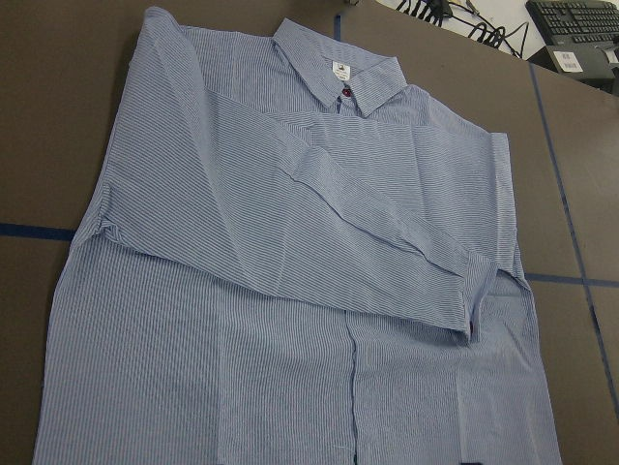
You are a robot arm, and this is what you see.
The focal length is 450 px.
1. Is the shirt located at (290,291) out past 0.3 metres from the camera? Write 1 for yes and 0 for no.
1
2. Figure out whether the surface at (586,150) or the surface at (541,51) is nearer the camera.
the surface at (586,150)
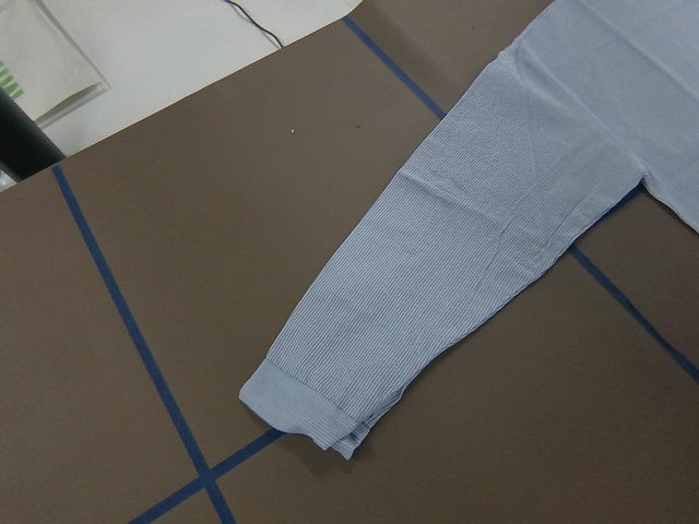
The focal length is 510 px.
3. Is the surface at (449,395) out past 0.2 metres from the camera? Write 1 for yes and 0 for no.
1
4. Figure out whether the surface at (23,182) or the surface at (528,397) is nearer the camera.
the surface at (528,397)
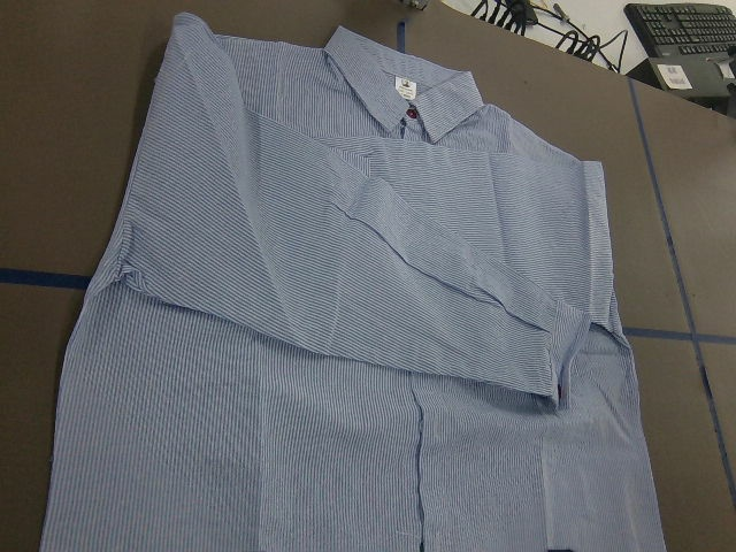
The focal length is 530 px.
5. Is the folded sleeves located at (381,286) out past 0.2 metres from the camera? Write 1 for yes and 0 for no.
1
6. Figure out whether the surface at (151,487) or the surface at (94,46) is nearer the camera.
the surface at (151,487)
